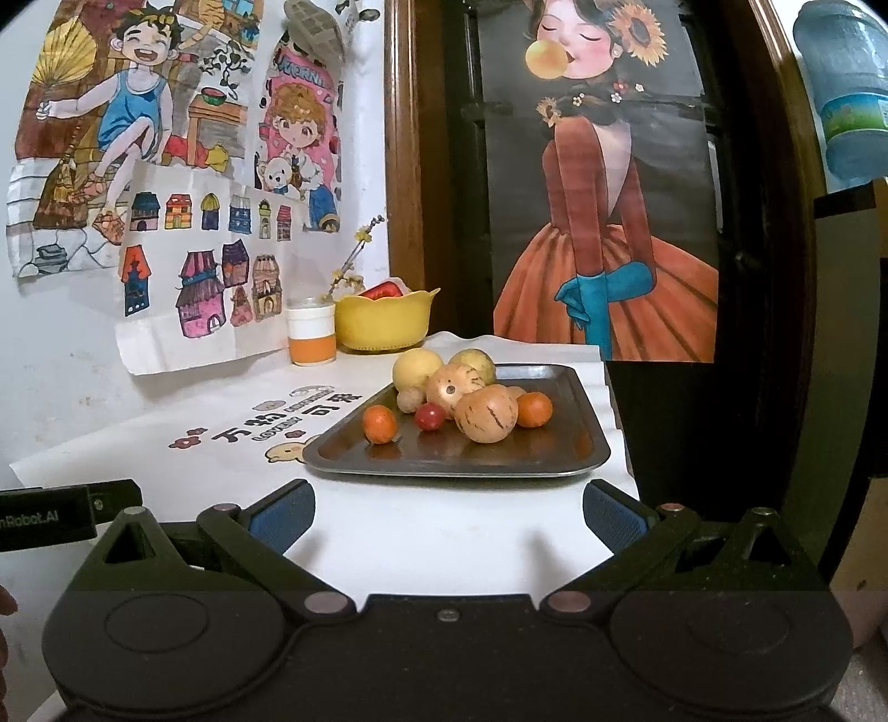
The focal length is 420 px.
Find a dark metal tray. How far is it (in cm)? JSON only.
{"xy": [571, 445], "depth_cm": 28.6}
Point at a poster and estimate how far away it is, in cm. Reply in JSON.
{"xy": [605, 226], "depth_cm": 90.8}
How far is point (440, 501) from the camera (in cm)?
22.8
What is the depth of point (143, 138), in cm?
32.6
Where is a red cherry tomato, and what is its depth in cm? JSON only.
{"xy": [430, 417], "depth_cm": 33.4}
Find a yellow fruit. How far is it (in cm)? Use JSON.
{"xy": [414, 364], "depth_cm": 41.2}
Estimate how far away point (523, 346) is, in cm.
71.8
